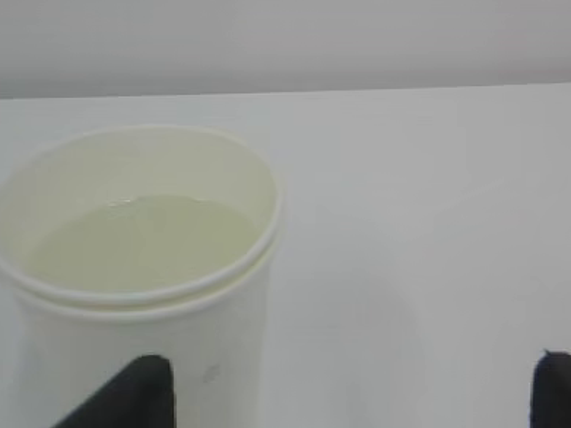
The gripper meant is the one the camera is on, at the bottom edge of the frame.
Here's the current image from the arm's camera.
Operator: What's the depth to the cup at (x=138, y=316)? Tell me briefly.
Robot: 15.6 centimeters.
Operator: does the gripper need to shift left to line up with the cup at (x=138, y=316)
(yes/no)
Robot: yes
